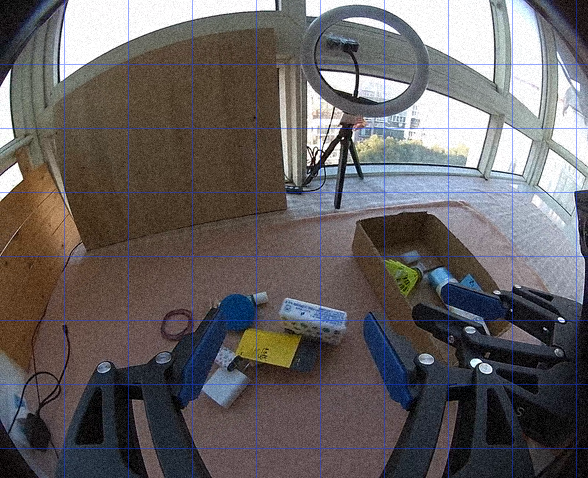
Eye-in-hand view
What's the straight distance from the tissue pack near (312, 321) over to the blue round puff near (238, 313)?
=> roughly 10.4 centimeters
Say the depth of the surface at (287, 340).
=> roughly 25.5 centimeters
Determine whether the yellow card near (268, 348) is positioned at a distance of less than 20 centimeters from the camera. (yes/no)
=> no
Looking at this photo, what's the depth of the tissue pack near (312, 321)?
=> roughly 23.7 centimeters
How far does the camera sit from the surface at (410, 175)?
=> roughly 65.9 centimeters
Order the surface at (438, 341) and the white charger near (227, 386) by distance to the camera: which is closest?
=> the white charger near (227, 386)
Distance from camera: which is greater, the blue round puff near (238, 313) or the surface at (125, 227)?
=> the surface at (125, 227)
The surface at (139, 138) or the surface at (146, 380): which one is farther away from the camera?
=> the surface at (139, 138)
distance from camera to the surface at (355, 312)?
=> roughly 30.1 centimeters
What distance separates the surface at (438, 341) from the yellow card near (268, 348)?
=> roughly 23.2 centimeters
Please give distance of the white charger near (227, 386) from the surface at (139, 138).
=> roughly 46.7 centimeters
